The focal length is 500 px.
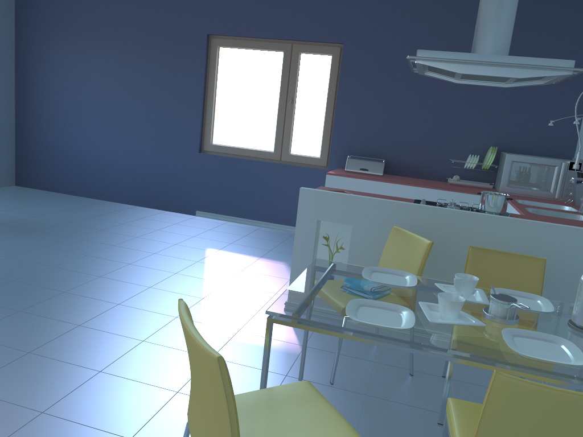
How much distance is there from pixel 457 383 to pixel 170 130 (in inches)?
166

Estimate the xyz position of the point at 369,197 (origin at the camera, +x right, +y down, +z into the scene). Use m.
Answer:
(0.46, -0.12, 2.96)

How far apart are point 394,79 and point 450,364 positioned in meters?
3.42

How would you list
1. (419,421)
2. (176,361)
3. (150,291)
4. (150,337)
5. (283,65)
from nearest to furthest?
(419,421) → (176,361) → (150,337) → (150,291) → (283,65)

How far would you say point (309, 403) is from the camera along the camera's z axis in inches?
59.8

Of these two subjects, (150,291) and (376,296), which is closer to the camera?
(376,296)

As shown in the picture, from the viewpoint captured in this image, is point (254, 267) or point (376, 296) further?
point (254, 267)

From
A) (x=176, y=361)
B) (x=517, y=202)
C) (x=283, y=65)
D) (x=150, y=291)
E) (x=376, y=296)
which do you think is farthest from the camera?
(x=283, y=65)

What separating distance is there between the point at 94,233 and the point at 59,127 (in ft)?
7.05

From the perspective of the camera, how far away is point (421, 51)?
2767mm

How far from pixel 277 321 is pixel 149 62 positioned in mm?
4672

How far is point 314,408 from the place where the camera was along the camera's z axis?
1494mm

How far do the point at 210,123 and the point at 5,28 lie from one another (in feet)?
8.89

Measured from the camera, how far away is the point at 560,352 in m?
1.55

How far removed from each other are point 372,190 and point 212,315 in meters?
2.10

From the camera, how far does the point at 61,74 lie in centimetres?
591

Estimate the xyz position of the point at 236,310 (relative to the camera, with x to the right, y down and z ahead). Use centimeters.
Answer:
(-34, 58, 314)

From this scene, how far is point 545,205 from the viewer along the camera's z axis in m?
4.09

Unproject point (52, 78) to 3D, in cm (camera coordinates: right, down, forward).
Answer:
(-282, -165, 595)

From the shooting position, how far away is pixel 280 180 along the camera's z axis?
539 cm

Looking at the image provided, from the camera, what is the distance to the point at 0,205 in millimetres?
5240

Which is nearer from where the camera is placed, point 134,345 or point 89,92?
point 134,345

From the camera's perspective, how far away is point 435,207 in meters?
2.86
